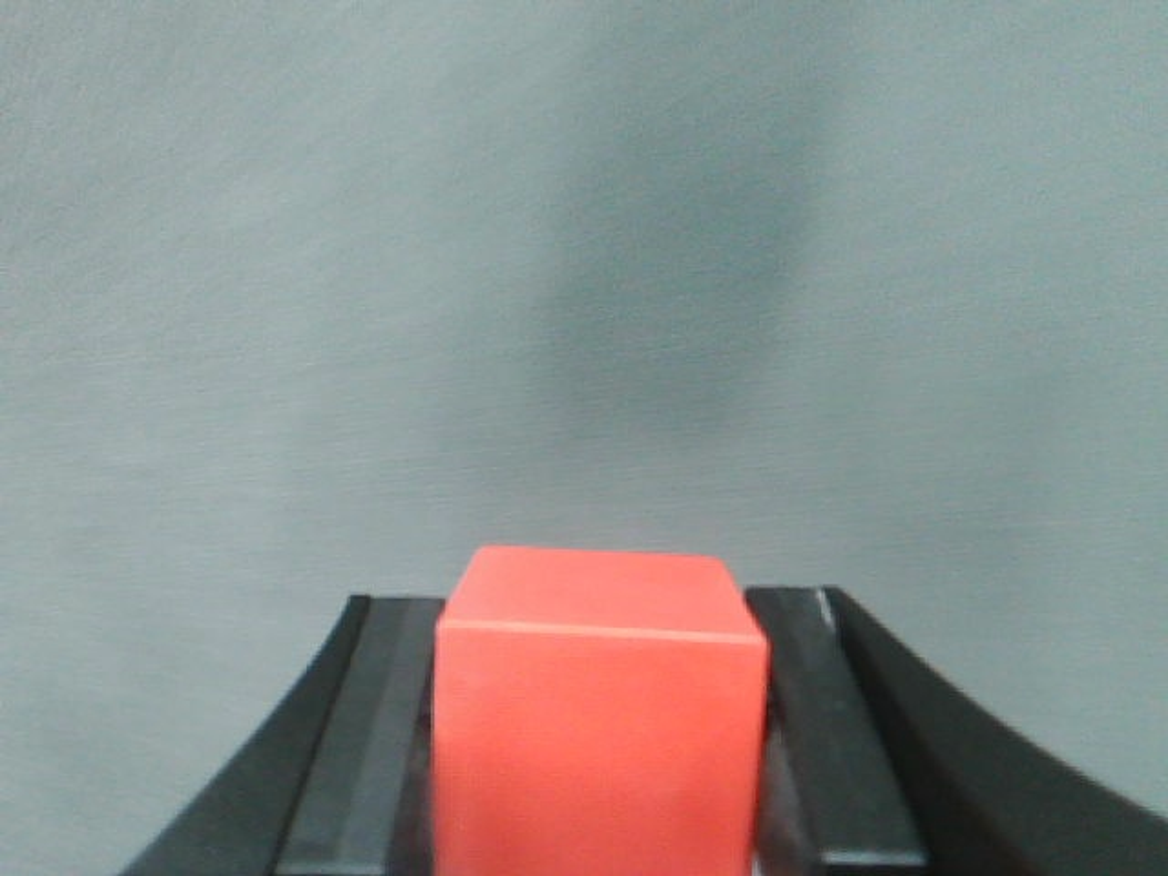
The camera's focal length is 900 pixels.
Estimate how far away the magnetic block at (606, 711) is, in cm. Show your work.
Physical span ≈ 3.4 cm
Edge pixels: (435, 711), (763, 711)
Span in the image = 763 - 435 = 328 px
Depth = focal length * physical span / span in the image = 900 * 3.4 / 328 = 9.3 cm
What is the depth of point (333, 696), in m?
0.09
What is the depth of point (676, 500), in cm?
21.0
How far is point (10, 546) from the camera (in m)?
0.22
